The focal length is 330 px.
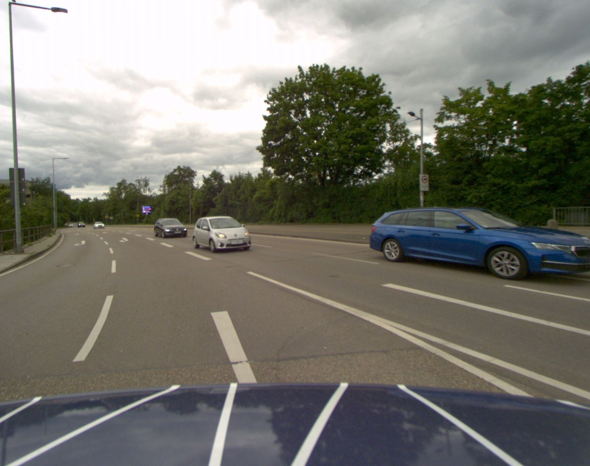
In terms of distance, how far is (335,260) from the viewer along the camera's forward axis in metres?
10.7

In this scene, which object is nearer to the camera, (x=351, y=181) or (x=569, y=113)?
(x=569, y=113)

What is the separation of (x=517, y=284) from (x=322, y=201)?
26.7 metres

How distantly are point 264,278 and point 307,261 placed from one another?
289cm

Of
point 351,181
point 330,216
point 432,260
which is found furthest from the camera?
point 330,216

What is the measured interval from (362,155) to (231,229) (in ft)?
59.3

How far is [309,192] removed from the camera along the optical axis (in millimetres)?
39277

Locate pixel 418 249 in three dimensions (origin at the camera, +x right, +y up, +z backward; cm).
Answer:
(290, -38, -874)

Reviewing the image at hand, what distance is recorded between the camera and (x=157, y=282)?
25.1 ft

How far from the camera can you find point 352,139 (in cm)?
3124

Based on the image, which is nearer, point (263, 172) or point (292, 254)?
point (292, 254)

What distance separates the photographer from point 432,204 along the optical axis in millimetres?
26003

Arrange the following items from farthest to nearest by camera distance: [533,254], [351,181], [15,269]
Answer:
[351,181] > [15,269] > [533,254]

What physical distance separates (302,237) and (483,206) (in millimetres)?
12504

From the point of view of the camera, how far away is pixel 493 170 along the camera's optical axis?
74.6 feet

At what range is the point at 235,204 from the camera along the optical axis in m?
47.9

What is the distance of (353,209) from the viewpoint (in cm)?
3206

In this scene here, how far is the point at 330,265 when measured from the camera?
983 cm

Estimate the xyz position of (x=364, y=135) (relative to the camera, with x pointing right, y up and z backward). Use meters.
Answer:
(5.35, 8.01, -28.10)

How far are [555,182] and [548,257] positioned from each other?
18.2 meters

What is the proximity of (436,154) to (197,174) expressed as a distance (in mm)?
55368

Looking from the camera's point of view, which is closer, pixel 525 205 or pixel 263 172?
pixel 525 205

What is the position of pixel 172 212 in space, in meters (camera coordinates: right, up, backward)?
(-28.44, 4.72, -71.12)
